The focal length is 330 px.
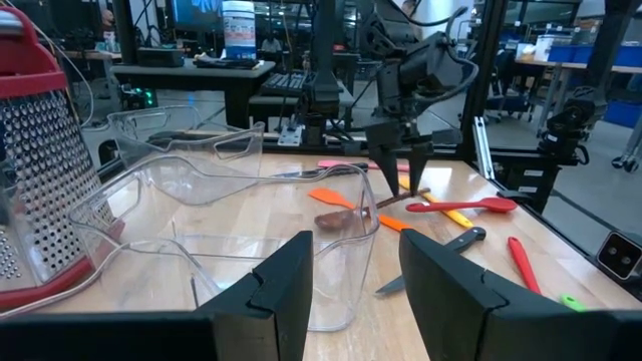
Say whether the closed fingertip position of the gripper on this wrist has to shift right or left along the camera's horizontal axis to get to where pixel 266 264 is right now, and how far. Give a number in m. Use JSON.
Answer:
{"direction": "left", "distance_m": 0.024}

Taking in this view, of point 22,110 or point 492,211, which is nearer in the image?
point 22,110

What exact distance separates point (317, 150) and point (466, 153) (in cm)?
34.5

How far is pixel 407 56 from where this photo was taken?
0.455m

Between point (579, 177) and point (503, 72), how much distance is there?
7.325 feet

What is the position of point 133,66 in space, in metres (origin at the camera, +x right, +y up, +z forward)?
(-0.607, 0.377, 1.033)

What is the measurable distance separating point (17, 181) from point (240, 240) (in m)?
0.223

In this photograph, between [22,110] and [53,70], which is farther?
[53,70]

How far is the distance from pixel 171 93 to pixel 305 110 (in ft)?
2.026

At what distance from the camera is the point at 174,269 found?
35.7 cm

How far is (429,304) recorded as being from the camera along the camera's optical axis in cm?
8.2

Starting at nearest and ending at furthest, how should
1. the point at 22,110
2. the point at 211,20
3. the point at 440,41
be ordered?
the point at 22,110 < the point at 440,41 < the point at 211,20

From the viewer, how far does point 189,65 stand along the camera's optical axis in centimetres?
110.3

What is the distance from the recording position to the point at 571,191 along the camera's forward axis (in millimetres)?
2696

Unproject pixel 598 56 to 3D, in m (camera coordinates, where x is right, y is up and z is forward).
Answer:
(0.558, 0.260, 0.654)

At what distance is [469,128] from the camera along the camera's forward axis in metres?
0.735

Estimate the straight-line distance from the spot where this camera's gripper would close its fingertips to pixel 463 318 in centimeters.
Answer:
4.8

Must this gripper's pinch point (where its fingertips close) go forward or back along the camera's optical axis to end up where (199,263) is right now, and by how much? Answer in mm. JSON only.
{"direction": "forward", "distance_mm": 259}

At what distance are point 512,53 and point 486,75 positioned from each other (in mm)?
4445

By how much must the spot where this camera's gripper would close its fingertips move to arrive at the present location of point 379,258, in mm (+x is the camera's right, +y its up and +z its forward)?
(58, -71, 285)

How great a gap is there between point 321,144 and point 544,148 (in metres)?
0.545

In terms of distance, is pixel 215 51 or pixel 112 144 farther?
pixel 215 51

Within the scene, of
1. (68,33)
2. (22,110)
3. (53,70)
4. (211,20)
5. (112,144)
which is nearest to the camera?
(22,110)

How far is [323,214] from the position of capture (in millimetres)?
490

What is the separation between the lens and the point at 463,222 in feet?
1.560

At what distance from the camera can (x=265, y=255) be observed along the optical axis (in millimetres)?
390

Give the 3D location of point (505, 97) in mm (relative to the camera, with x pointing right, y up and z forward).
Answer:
(2652, 1266, 4719)
